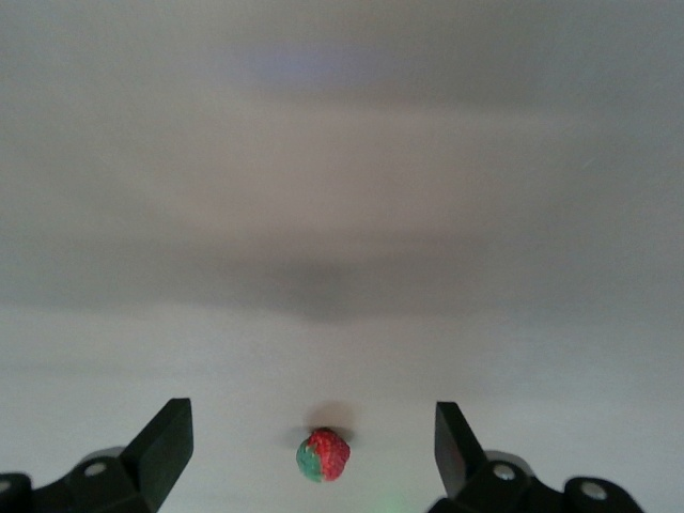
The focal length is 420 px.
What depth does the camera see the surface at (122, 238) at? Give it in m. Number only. 0.195
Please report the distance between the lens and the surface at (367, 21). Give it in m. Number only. 0.142
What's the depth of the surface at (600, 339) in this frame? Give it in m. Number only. 0.237
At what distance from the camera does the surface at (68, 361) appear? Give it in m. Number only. 0.248
